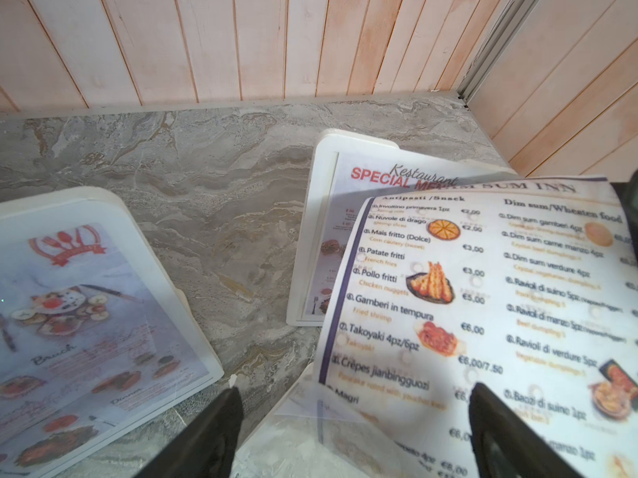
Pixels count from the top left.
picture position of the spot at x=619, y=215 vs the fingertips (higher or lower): higher
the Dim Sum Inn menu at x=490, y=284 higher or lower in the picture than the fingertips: higher
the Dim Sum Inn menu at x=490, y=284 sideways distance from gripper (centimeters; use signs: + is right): 6.7
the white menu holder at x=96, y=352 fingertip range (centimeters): 16.3
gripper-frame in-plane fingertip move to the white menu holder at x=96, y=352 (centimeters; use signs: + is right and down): -15.1, 3.5
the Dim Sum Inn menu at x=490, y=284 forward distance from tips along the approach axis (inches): 1.9
